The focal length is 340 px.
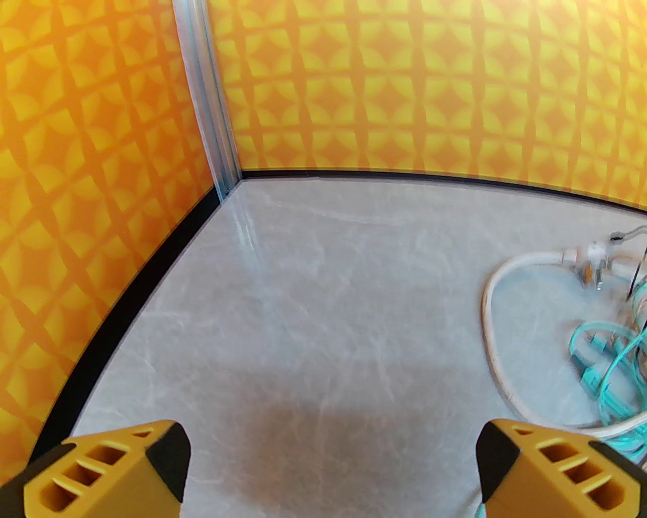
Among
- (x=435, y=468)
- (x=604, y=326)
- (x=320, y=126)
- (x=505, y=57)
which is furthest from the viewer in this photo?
(x=320, y=126)

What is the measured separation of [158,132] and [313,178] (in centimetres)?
21.3

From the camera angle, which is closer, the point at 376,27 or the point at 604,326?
the point at 604,326

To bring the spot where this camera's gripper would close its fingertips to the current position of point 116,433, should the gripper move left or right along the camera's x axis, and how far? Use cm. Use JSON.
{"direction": "left", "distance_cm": 5.1}

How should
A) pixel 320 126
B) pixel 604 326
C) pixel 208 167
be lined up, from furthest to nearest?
pixel 208 167
pixel 320 126
pixel 604 326

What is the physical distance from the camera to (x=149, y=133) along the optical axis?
1.087 ft

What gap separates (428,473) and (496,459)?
4.31 inches

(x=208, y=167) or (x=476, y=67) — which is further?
(x=208, y=167)

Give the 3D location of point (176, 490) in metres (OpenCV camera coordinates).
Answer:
(-0.044, 0.065, 0.077)

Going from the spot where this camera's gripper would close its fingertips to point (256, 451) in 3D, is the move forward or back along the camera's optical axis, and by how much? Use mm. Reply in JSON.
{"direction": "forward", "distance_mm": 94}

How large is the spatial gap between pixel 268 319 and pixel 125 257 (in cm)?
19.0

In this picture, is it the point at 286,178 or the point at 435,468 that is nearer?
the point at 435,468

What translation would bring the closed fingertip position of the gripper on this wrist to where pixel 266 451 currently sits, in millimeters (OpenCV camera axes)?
(-30, 66, 94)

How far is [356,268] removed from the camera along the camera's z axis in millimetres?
300

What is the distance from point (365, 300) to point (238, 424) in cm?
13.6

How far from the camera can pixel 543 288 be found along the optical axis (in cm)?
25.4

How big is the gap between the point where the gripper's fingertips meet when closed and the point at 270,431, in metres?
0.121

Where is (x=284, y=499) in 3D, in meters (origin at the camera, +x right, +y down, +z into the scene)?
(-0.022, 0.132, 0.161)

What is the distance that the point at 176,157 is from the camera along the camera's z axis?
390 mm

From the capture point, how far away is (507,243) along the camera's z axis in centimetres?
30.3

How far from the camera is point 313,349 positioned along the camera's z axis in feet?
0.792

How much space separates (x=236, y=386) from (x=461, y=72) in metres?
0.409

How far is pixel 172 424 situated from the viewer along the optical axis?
8.2 centimetres

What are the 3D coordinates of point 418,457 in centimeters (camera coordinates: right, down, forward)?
(5.6, 11.0, 17.2)

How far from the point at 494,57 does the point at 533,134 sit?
0.115 meters

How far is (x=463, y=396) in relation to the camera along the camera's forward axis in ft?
0.646

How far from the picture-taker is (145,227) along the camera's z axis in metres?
0.353
